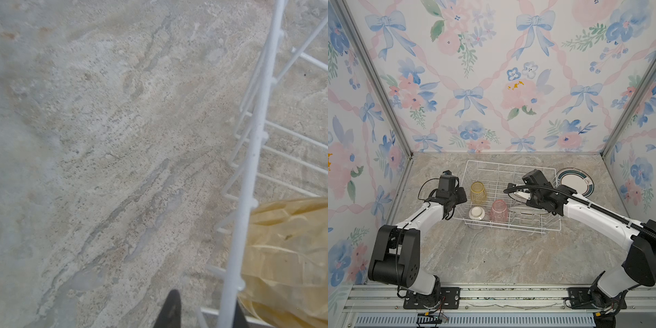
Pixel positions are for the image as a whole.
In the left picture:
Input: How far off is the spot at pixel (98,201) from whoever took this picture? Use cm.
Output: 18.3 cm
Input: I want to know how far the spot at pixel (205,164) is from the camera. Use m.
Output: 0.203 m
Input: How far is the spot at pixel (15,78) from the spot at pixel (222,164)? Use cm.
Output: 17.7 cm
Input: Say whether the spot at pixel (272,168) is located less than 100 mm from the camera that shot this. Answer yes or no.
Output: no
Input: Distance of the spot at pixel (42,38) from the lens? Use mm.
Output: 213 mm
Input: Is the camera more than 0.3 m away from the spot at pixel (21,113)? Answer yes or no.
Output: no
